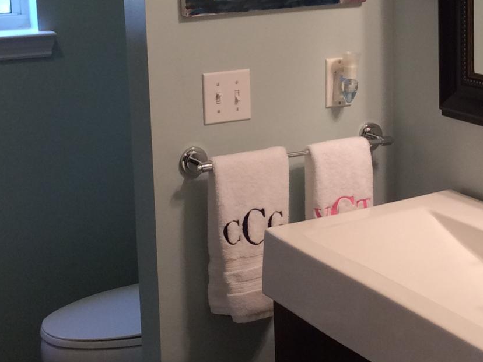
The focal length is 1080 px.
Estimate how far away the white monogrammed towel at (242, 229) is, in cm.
238.8
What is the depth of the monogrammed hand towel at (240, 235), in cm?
238.8
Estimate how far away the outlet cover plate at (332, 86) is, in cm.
253.9
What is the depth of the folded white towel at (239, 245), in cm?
238.8
